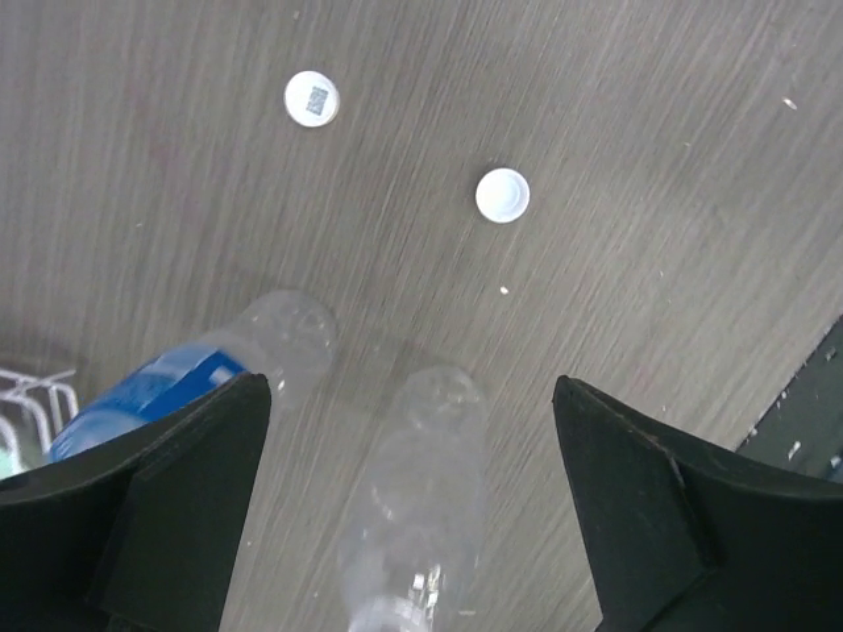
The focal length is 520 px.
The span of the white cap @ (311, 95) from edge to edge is 33 millimetres.
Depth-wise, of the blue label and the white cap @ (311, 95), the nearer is the blue label.
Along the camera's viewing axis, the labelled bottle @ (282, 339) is 298 millimetres out.
